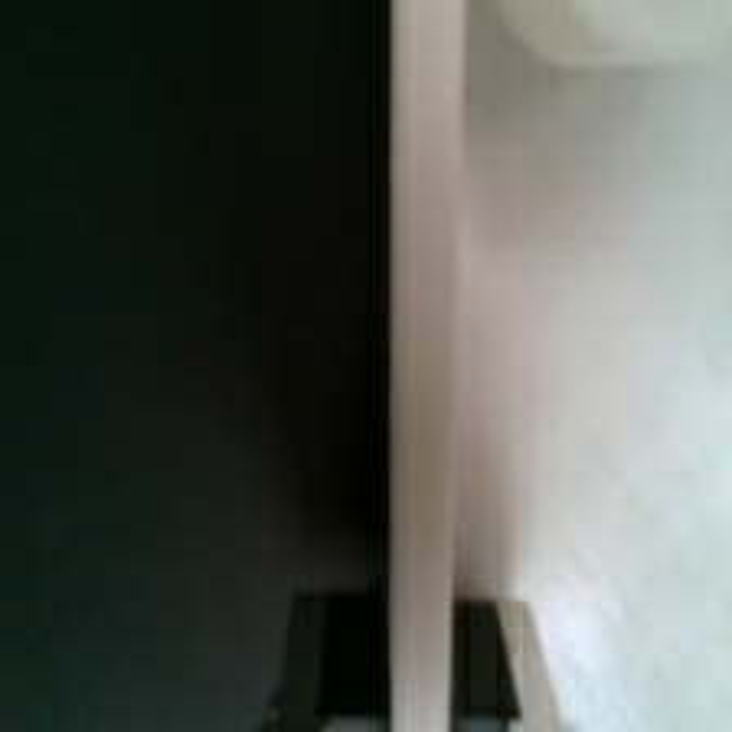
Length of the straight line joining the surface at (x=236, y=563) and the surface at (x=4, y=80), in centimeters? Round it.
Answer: 6
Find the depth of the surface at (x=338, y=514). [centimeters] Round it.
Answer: 9
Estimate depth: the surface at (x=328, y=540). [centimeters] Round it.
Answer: 10
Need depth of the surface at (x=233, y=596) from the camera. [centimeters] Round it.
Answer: 10
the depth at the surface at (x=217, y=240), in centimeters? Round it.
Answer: 9
